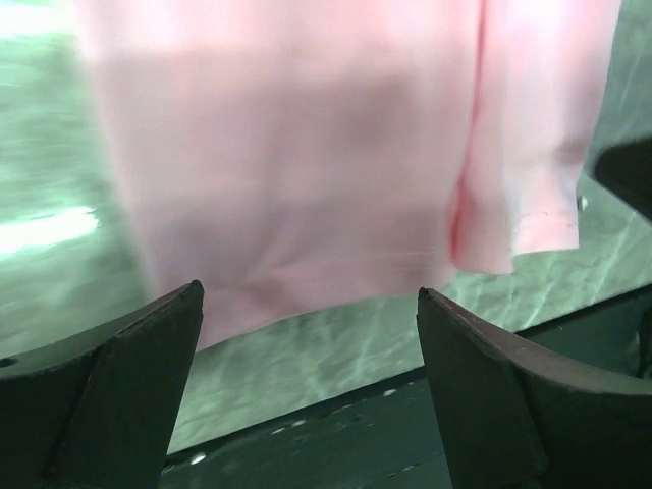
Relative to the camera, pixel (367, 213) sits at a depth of 177 mm.
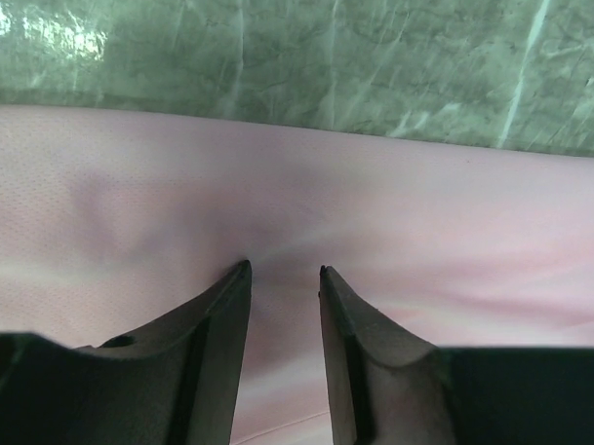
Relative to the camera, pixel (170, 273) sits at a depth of 141 mm.
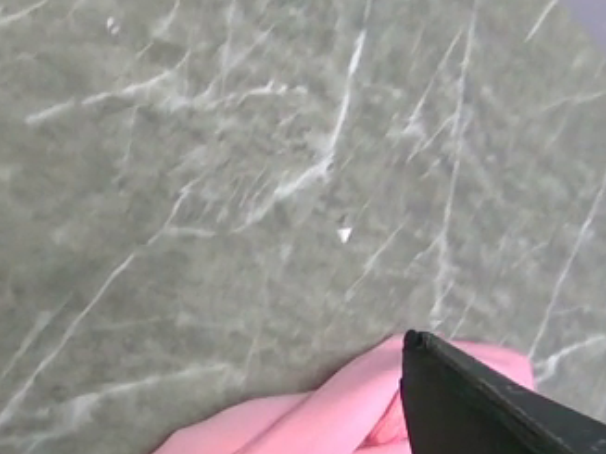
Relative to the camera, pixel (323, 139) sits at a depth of 428 mm.
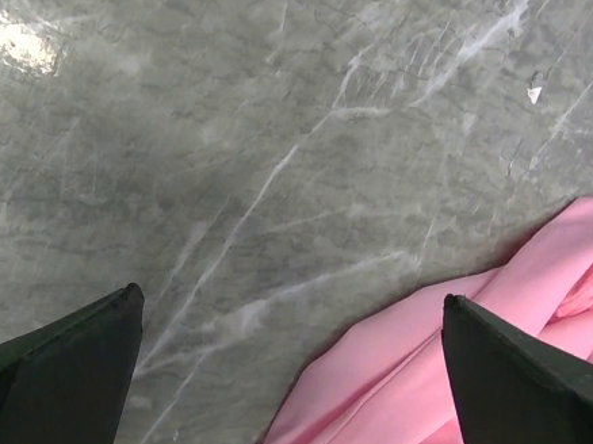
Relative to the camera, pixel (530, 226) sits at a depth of 293 mm.
